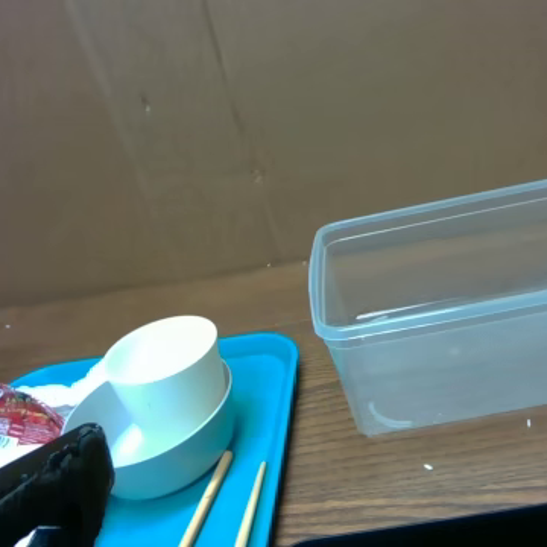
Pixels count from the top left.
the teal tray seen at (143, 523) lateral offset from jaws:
Left 5 inches.
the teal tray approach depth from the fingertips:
6 inches.
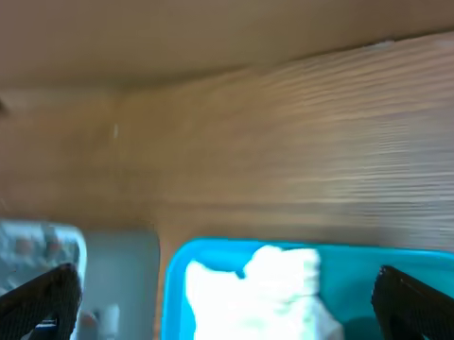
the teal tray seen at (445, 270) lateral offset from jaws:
Right 7 inches.
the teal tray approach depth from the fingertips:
5 inches.
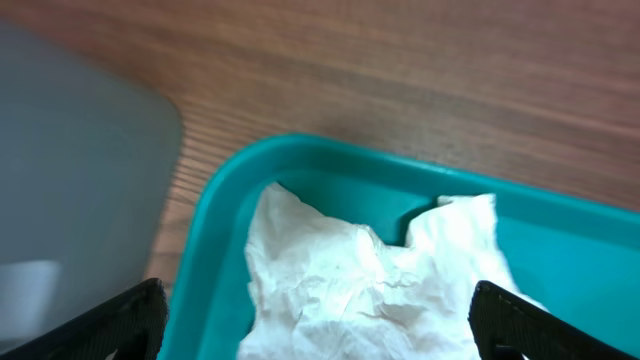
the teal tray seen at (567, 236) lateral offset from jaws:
Right 5 inches.
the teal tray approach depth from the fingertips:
2 inches.
